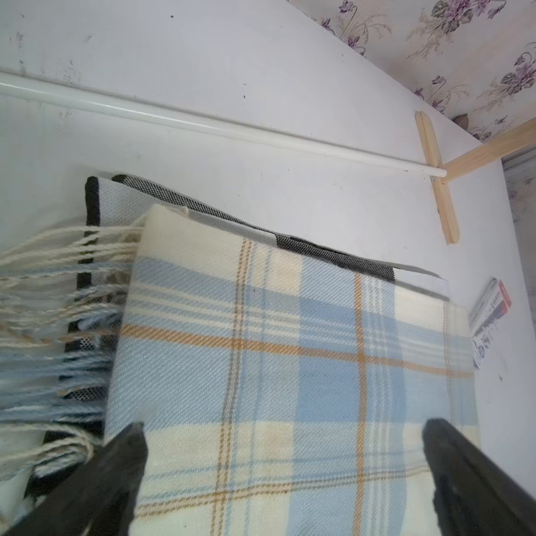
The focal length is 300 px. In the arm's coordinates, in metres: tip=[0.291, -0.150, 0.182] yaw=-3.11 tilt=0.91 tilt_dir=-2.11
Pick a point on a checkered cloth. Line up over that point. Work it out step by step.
Checkered cloth: pixel (286, 369)
Where the gripper would land: (177, 389)
Offset right in the image ≈ 0.091 m
Offset up in the image ≈ 0.008 m
Image right, in the arm's axes = (cos(yaw), sin(yaw)) = (cos(-3.11), sin(-3.11)) = (-1.000, -0.032)
Image up, in the arm's axes = (-sin(yaw), cos(yaw)) = (0.032, -1.000)
Move = offset right * image right + offset up * image up = 0.091 * (-1.000, -0.032) + 0.008 * (0.032, -1.000) = (-0.091, -0.011) m
New position = tip + move = (0.291, -0.150) + (-0.091, -0.011) = (0.200, -0.161) m
Distance to move = sqrt((-0.091)^2 + (-0.011)^2) = 0.092 m
Lined up before the move (within 0.02 m)? 0.092 >= 0.02, so no
